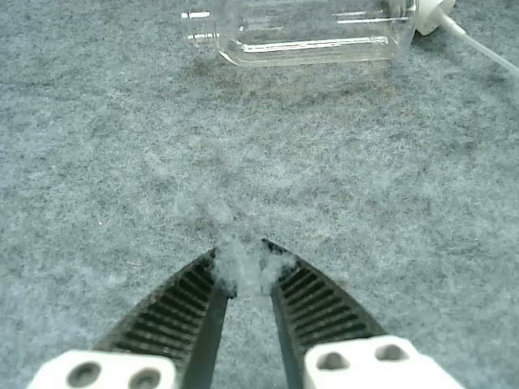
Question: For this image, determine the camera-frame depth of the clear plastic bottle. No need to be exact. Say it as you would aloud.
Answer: Two hundred nine millimetres

